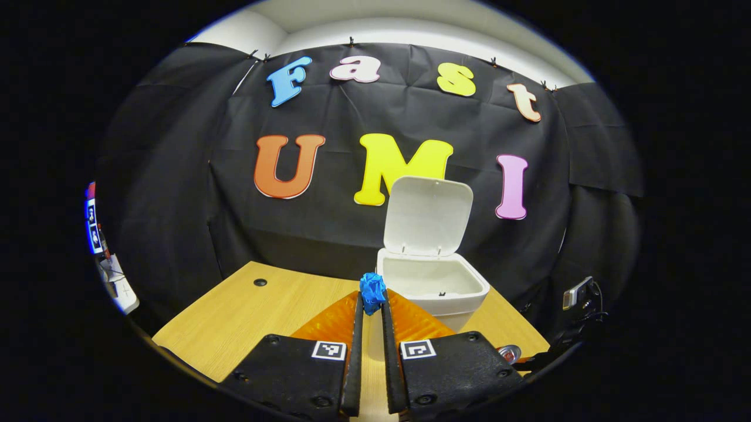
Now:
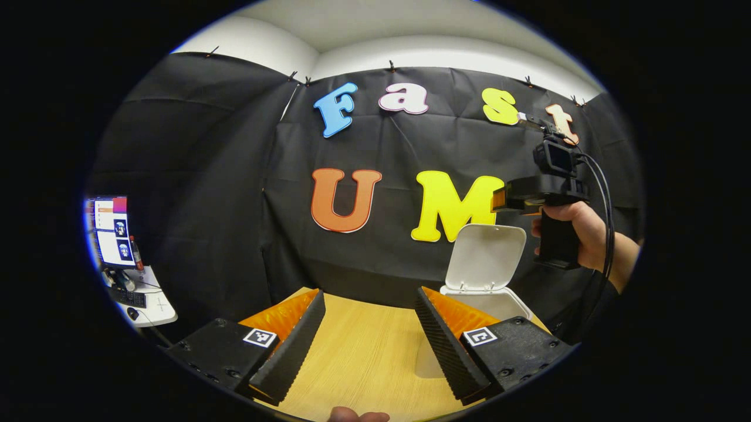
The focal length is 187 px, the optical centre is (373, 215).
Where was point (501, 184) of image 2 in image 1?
[449, 148]
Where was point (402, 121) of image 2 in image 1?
[351, 88]
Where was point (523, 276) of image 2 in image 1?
[478, 245]
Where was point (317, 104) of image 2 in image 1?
[270, 77]
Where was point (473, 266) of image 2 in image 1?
[415, 225]
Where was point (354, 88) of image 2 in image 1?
[309, 61]
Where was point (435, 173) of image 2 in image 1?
[379, 136]
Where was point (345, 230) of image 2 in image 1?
[287, 195]
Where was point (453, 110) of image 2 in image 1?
[405, 80]
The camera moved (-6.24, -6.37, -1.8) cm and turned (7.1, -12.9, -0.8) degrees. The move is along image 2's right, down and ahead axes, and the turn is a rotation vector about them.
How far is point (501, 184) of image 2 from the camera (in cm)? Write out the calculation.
In image 1: (449, 148)
Lens distortion: too large to triangulate
Depth ≈ 58.3 cm
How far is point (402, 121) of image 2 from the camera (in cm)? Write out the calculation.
In image 1: (351, 88)
Lens distortion: too large to triangulate
Depth ≈ 68.2 cm
